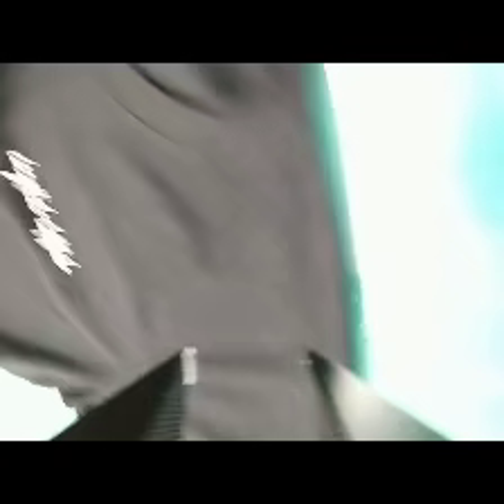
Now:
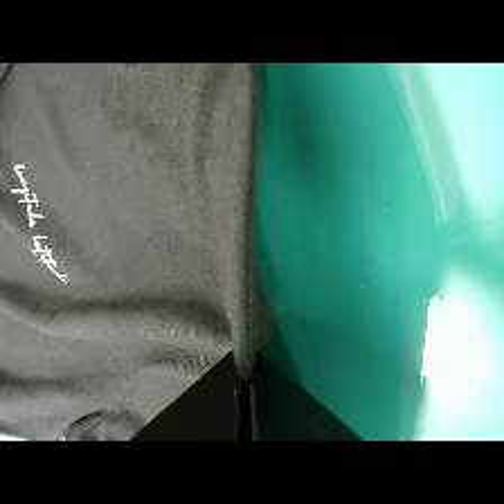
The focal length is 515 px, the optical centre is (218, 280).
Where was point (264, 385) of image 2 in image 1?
on the gripper
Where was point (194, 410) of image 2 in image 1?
on the gripper
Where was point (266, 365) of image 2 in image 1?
on the gripper
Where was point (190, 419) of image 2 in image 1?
on the gripper
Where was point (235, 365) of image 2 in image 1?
on the gripper
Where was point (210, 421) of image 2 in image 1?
on the gripper
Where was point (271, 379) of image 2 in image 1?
on the gripper
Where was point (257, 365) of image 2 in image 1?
on the gripper
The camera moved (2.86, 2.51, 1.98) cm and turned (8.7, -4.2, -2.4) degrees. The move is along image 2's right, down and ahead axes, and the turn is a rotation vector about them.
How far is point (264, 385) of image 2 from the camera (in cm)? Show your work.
In image 1: it moves with the camera, so can't triangulate
Estimated depth ≈ 13.4 cm
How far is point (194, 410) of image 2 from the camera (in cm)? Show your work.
In image 1: it moves with the camera, so can't triangulate
Estimated depth ≈ 11.9 cm
